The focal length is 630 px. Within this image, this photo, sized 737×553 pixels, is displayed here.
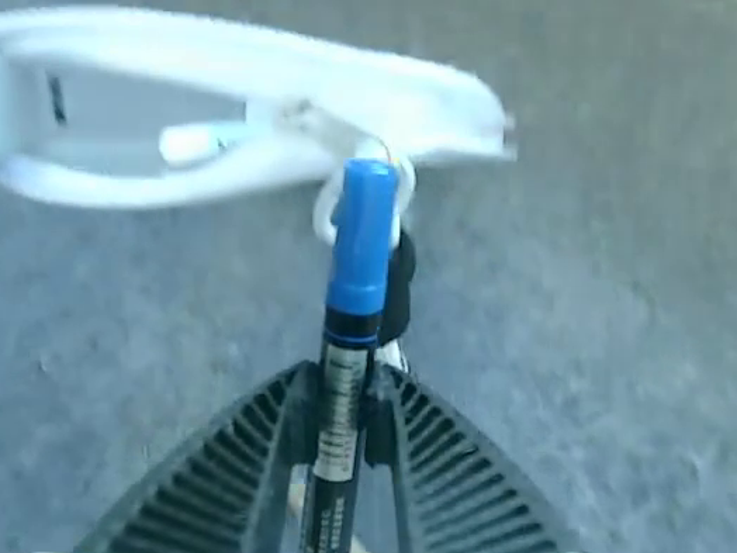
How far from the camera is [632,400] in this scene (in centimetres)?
26.3

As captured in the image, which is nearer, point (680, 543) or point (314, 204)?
point (680, 543)

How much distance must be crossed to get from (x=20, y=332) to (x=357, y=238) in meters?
0.265

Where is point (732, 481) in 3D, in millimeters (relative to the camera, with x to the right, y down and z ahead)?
(138, 78, 240)

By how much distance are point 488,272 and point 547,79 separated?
15.7 cm

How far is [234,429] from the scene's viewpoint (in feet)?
0.353

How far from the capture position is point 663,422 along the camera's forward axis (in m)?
0.256

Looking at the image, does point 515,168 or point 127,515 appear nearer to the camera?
point 127,515

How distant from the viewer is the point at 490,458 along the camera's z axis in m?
0.101

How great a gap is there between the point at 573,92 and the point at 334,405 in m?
0.321

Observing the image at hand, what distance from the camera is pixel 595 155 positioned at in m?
0.350

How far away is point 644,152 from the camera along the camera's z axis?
1.142 ft

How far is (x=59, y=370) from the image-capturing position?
0.980 feet

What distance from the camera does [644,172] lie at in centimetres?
33.9

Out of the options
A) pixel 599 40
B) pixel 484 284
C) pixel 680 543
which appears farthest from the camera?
pixel 599 40

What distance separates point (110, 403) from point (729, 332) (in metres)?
0.275

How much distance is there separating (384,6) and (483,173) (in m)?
0.182

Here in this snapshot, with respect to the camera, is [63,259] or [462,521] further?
[63,259]

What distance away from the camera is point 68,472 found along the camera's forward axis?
0.269m

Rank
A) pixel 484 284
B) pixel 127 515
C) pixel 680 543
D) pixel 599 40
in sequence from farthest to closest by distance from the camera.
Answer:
pixel 599 40 > pixel 484 284 > pixel 680 543 > pixel 127 515

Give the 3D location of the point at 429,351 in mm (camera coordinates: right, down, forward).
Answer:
(27, 33, 285)

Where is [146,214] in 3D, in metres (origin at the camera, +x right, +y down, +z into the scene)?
(-0.123, -0.035, 0.357)

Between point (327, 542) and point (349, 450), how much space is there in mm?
21
